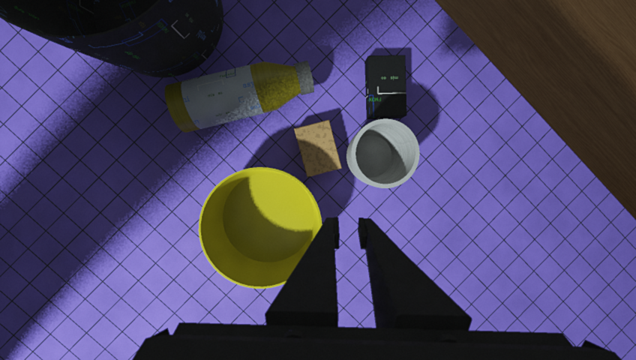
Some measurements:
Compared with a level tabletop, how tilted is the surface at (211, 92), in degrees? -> 0
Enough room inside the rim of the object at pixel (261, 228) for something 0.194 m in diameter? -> no
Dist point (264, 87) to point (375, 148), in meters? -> 0.128
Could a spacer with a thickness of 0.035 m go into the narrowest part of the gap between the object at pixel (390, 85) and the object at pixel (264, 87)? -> yes
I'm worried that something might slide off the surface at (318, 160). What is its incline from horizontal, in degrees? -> 0
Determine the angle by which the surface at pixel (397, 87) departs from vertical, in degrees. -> 90
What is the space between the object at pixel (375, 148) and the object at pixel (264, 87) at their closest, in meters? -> 0.058
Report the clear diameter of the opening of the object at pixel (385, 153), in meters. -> 0.053
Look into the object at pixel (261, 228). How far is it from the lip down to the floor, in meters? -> 0.055
